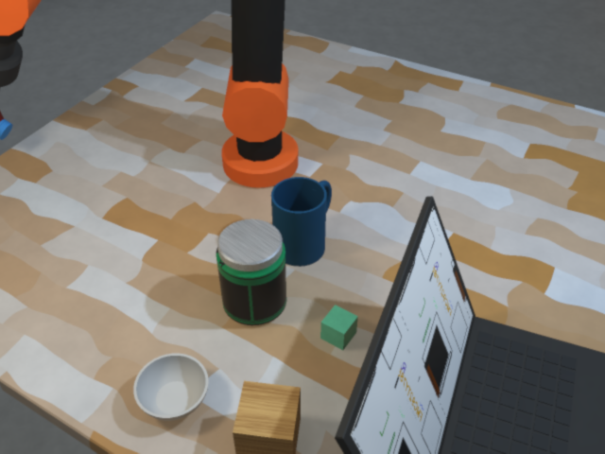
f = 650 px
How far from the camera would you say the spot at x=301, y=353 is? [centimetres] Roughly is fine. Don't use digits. Seventy-nine centimetres.
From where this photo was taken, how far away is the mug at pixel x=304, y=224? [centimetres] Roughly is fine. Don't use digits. Eighty-four centimetres.
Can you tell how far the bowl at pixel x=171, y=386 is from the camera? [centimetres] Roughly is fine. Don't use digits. Seventy-five centimetres.
